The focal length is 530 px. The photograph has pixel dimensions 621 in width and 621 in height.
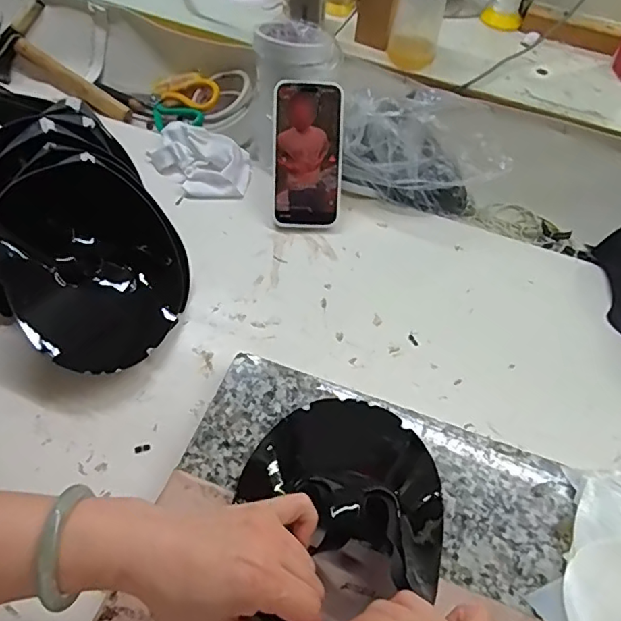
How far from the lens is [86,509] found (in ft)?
1.025

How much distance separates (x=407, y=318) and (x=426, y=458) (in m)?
0.169

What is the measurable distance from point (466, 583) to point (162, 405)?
0.297 meters

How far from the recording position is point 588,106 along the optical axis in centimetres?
67.5

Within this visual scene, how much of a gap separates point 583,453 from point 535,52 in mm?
555

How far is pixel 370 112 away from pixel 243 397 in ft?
1.125

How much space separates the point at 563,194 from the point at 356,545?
52.9cm

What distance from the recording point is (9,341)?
520 millimetres

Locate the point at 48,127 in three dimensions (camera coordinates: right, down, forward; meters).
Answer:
(-0.267, -0.187, 0.542)

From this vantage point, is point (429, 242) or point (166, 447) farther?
point (429, 242)

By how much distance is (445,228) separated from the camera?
2.164 feet

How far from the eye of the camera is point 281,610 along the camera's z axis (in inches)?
11.47

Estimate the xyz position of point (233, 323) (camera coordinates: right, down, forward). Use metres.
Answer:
(-0.081, 0.014, 0.559)

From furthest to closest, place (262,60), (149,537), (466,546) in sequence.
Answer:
1. (262,60)
2. (466,546)
3. (149,537)

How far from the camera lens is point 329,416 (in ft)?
1.543

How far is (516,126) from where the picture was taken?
2.222ft

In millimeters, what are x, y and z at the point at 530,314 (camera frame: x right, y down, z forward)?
(245, 4, 591)

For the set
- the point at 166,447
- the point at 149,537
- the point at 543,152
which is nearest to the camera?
the point at 149,537

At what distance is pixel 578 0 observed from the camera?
77.0cm

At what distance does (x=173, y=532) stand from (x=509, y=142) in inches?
24.22

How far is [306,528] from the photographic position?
350 mm

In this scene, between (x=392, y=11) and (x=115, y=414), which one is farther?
(x=392, y=11)

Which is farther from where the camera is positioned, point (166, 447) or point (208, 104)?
point (208, 104)
